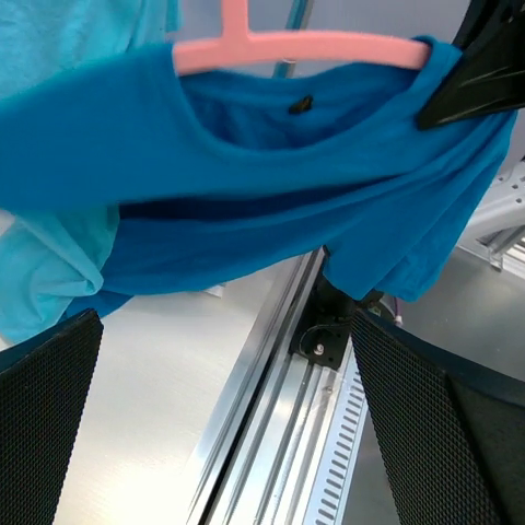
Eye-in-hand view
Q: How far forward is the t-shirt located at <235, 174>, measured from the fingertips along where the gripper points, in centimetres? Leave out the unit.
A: 14.7
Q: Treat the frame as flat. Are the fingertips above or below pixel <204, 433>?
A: above
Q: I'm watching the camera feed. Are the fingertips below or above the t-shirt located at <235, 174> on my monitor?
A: below
